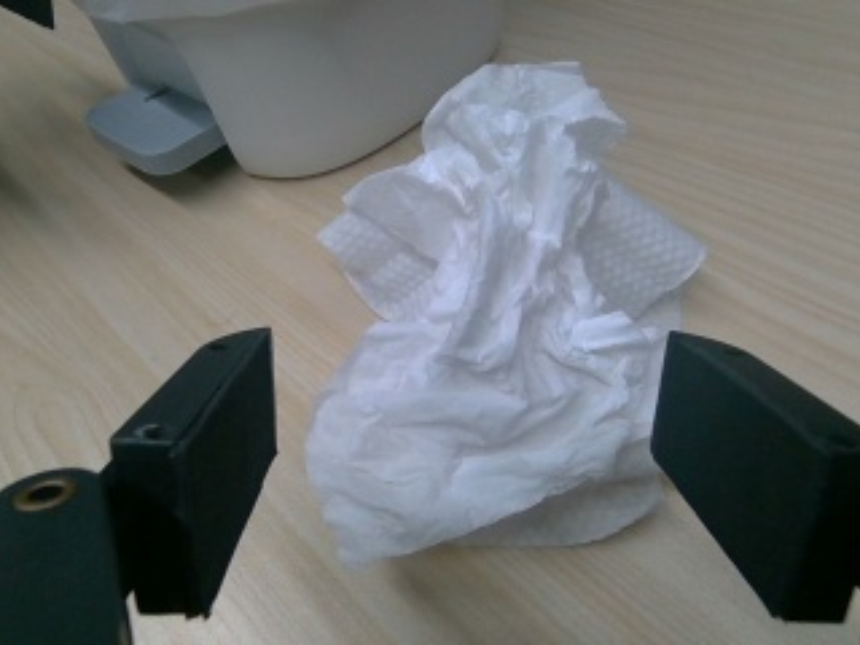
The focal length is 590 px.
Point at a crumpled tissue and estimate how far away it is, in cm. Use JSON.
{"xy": [503, 315], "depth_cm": 14.9}
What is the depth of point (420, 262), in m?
0.194
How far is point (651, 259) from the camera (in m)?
0.181
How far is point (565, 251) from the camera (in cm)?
15.6
